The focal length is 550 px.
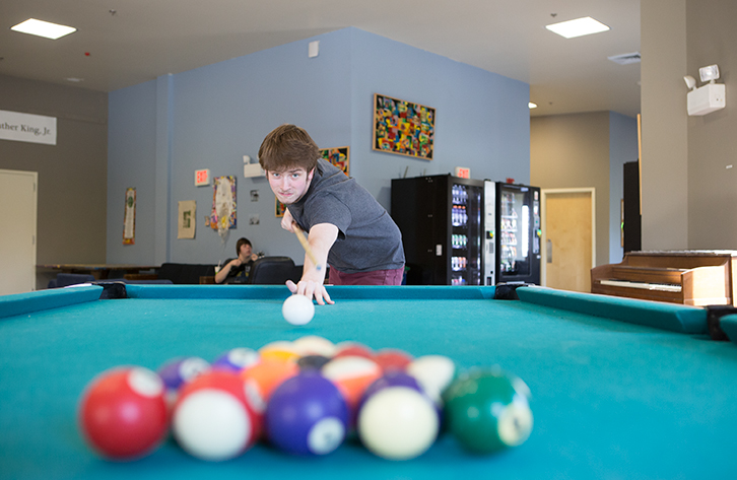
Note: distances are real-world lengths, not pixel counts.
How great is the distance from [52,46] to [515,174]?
20.9ft

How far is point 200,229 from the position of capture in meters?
7.59

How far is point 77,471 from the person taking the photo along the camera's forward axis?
55 centimetres

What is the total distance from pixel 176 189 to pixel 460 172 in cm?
405

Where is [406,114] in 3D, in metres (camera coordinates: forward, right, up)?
(6.61, 0.46, 1.51)

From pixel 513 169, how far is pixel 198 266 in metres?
4.62

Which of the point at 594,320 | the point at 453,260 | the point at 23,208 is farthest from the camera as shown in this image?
the point at 23,208

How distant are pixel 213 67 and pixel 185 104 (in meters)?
0.73

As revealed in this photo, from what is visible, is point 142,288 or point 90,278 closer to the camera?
point 142,288

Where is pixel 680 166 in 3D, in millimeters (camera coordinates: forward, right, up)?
(4266, 2421, 567)

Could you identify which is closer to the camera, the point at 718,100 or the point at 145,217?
the point at 718,100

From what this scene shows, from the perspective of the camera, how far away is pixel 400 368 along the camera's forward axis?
0.79m

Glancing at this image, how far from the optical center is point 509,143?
7969 millimetres

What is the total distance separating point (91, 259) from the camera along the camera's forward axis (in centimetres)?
881

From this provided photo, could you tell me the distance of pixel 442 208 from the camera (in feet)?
20.0

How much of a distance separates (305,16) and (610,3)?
312cm

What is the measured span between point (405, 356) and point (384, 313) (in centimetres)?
102

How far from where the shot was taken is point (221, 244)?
734cm

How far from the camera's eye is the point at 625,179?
20.4 feet

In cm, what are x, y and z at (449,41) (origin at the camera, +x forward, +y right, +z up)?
(656, 96, 237)

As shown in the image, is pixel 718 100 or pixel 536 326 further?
pixel 718 100

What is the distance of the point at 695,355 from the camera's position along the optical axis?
1121mm

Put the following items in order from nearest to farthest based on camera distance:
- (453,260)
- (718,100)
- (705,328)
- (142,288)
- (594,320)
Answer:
(705,328), (594,320), (142,288), (718,100), (453,260)
